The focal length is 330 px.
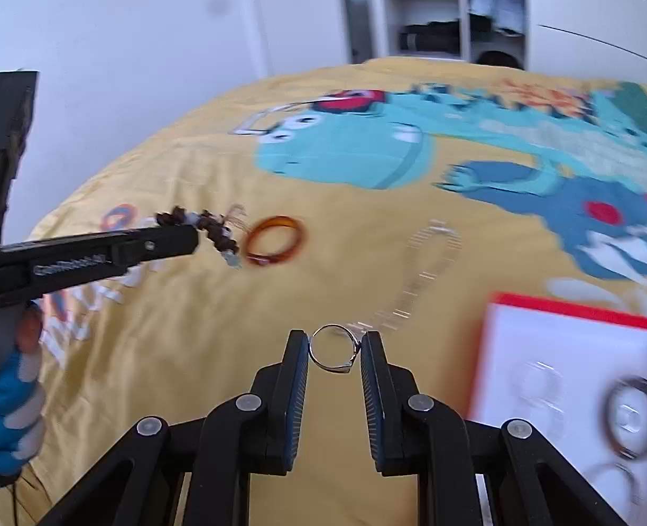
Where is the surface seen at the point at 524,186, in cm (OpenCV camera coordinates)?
(27.4, -10.4, 37.6)

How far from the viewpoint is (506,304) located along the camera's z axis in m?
0.236

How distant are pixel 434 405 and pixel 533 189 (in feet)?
1.355

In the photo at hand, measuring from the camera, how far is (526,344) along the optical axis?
0.233 metres

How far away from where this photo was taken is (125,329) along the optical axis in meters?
0.317

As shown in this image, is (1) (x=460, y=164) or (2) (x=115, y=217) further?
(2) (x=115, y=217)

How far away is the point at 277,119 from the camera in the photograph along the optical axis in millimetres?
701

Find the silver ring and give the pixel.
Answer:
(333, 354)

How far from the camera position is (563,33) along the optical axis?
2.653 ft

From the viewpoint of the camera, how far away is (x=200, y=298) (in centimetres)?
34.1

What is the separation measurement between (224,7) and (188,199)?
6.805 ft

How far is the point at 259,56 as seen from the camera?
2049 mm

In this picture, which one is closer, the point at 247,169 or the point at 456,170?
the point at 456,170

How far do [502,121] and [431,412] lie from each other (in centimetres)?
65.2

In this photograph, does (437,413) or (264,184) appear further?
(264,184)

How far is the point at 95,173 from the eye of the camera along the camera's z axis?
1296 mm

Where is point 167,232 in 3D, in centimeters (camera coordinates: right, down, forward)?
(-8.7, -1.7, 16.7)

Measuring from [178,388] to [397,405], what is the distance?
25.0 cm
